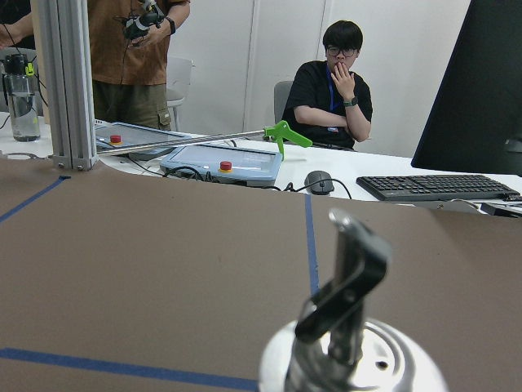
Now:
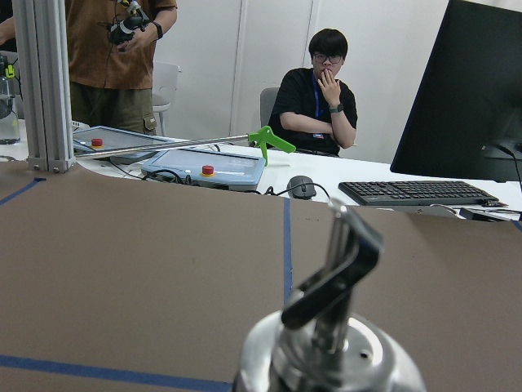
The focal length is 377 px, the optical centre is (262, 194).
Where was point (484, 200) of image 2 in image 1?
[505, 194]
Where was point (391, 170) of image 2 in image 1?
[412, 165]
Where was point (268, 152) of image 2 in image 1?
[285, 147]
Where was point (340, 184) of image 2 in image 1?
[358, 179]
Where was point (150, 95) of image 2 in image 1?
[164, 90]
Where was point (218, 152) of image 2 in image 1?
[235, 147]
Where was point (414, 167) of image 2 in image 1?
[435, 161]
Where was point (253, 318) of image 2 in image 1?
[282, 317]
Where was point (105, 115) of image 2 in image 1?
[121, 111]
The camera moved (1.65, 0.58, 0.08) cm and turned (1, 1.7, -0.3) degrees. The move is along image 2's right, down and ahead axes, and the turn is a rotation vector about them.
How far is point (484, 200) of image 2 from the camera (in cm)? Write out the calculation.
Same point in image 1: (505, 194)
Lens distortion: small
With the camera's turn undone = (505, 194) rotated by (-1, -1.7, 0.3) degrees = (489, 202)
Parallax in x = 489 - 484 = 5 px, too small to triangulate
Depth ~ 104.7 cm
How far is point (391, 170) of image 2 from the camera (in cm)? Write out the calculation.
Same point in image 1: (412, 165)
Lens distortion: small
With the camera's turn undone = (412, 165) rotated by (-1, -1.7, 0.3) degrees = (399, 173)
Parallax in x = 399 - 391 = 8 px, too small to triangulate
Depth ~ 75.5 cm
